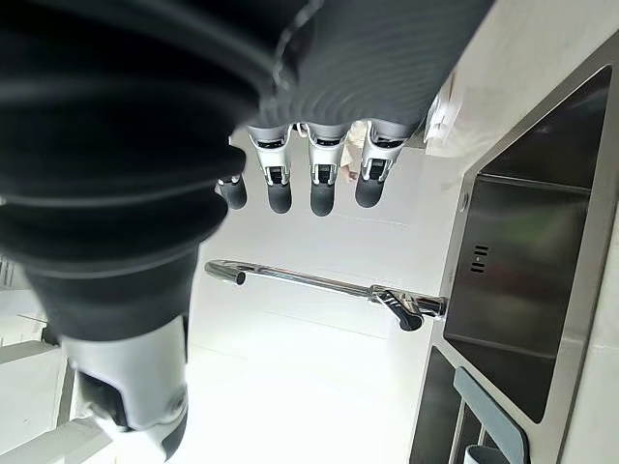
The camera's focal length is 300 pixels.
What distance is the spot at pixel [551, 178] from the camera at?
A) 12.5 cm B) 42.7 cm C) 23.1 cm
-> B
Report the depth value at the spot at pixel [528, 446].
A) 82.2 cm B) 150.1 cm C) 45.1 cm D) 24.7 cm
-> D
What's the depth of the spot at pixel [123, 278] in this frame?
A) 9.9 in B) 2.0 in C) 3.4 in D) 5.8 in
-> B
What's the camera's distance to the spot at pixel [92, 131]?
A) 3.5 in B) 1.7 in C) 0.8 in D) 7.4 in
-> B
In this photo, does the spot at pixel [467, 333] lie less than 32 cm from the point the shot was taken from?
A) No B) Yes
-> A
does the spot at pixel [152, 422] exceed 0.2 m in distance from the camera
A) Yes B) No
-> B
